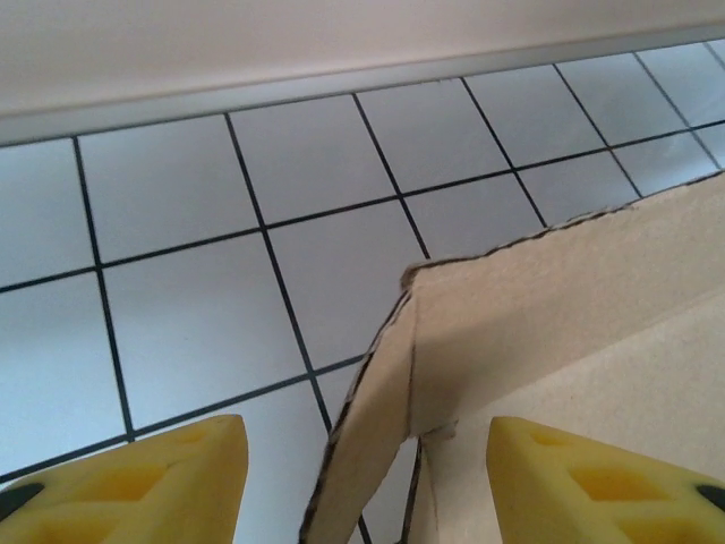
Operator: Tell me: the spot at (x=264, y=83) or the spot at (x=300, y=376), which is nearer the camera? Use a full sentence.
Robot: Comparing the spot at (x=264, y=83) and the spot at (x=300, y=376), the smaller distance from the camera belongs to the spot at (x=300, y=376).
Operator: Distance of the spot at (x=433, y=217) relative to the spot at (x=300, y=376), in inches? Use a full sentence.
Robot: The direct distance between the spot at (x=300, y=376) and the spot at (x=433, y=217) works out to 5.7 inches.
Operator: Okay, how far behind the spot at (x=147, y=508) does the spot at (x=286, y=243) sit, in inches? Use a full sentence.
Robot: The depth of the spot at (x=286, y=243) exceeds that of the spot at (x=147, y=508) by 9.1 inches.
